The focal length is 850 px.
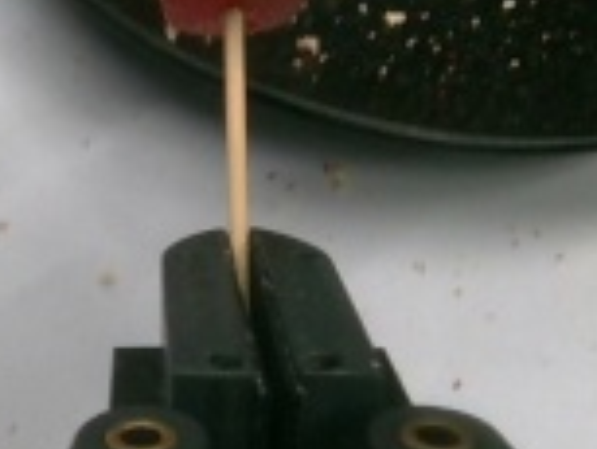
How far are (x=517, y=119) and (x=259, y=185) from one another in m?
0.05

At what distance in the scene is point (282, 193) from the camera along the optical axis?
181 millimetres

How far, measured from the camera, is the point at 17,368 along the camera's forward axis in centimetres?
14.2

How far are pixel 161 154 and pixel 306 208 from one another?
0.03m

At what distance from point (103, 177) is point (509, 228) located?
0.283 feet

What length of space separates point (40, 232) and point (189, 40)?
4.9cm

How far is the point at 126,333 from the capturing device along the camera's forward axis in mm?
152

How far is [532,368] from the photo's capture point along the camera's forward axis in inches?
6.63

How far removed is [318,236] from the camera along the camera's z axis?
0.579 feet

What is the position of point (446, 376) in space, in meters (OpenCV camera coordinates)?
(0.027, 0.028, 0.162)

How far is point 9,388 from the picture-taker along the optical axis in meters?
0.14

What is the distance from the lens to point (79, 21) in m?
0.20

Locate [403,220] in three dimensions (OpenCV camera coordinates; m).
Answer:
(0.021, -0.001, 0.184)

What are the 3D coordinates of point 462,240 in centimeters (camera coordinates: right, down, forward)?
(3.3, 0.3, 18.4)

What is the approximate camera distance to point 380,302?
169 millimetres

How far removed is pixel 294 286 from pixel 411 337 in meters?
0.08

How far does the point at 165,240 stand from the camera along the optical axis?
6.56 inches
